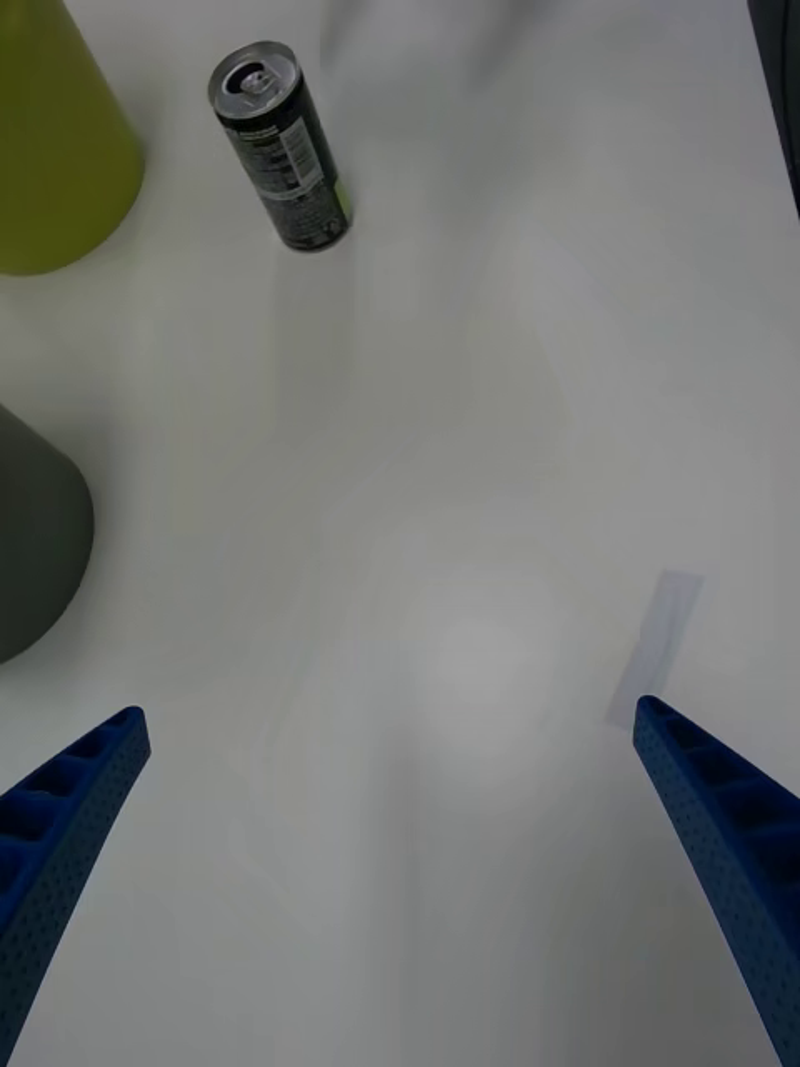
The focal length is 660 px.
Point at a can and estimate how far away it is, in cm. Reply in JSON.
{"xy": [279, 149], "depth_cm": 36.7}
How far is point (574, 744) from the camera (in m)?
0.317
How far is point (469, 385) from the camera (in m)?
0.389
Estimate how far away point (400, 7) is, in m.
0.485
